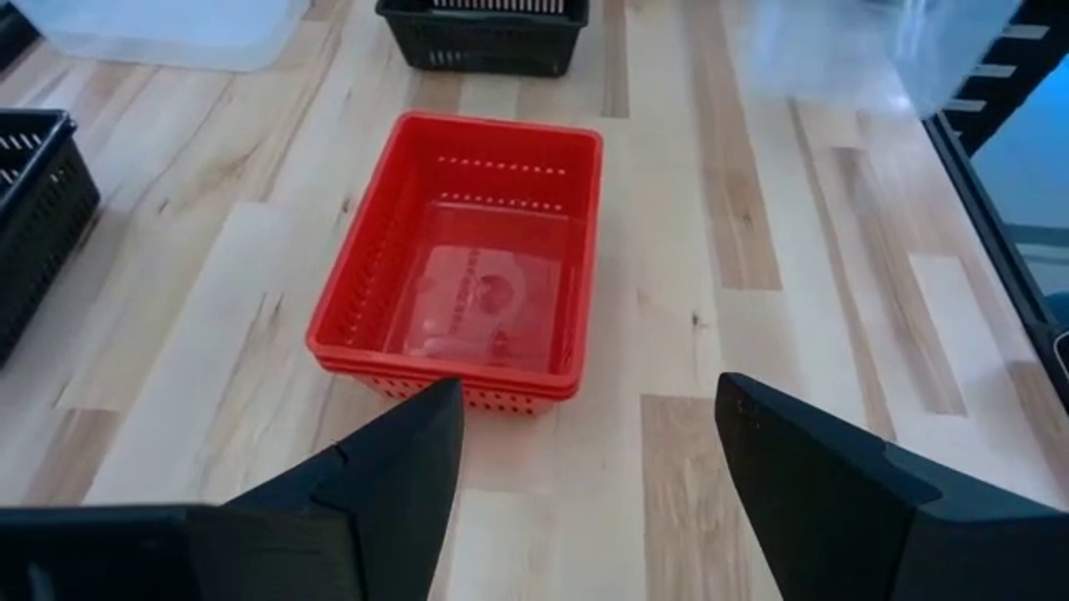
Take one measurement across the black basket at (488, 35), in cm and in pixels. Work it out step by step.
Actual size ≈ 13.8 cm
Edge pixels: (396, 38), (577, 38)
Apparent size = 577 - 396 = 181 px
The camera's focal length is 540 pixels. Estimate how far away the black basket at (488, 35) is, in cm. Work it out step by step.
Distance from the camera = focal length × actual size / apparent size = 540 × 13.8 / 181 = 41.2 cm
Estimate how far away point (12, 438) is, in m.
0.268
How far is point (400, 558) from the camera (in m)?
0.072
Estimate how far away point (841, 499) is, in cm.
6.9
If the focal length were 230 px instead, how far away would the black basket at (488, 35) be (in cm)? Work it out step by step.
Distance from the camera = focal length × actual size / apparent size = 230 × 13.8 / 181 = 17.5 cm
